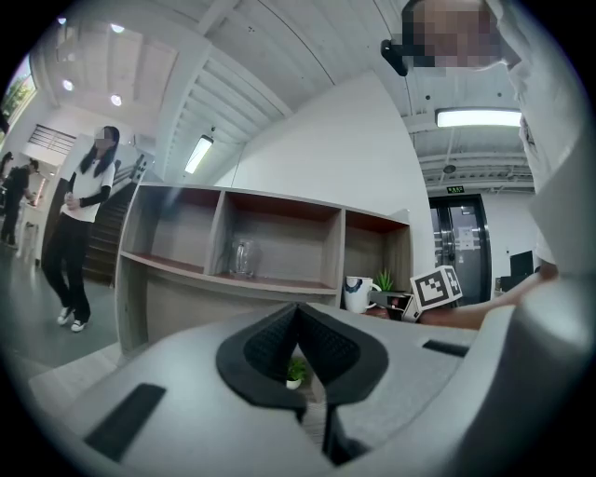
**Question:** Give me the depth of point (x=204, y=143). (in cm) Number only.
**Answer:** 152.6

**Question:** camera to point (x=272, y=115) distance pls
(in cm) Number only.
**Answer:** 149.6

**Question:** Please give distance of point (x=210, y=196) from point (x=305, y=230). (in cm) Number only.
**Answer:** 30.9

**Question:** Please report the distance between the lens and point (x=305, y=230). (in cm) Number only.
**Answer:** 46.8

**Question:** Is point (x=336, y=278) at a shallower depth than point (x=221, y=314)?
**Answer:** yes

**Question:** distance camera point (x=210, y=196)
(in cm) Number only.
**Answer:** 34.9

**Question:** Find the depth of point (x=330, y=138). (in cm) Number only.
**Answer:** 87.8

